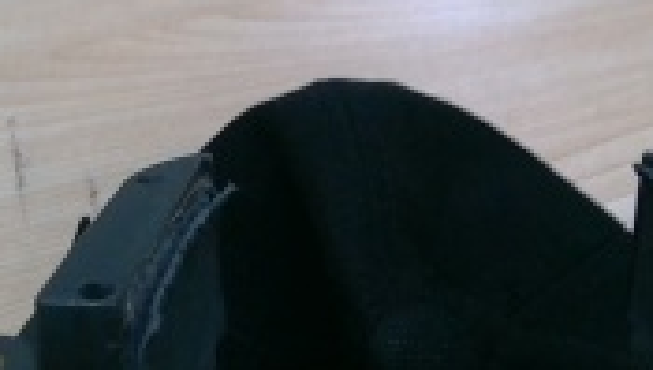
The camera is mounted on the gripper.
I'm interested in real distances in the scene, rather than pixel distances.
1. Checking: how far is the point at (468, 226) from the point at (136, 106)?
Approximately 12.0 cm
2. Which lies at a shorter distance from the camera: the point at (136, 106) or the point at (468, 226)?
The point at (468, 226)
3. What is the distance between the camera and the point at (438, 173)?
Approximately 24.1 cm
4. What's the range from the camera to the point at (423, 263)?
Approximately 22.3 cm
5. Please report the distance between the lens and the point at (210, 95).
Approximately 27.9 cm
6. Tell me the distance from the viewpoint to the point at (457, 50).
Approximately 29.8 cm
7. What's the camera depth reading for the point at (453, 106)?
Approximately 25.7 cm
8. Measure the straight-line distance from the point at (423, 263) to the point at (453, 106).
Approximately 5.9 cm
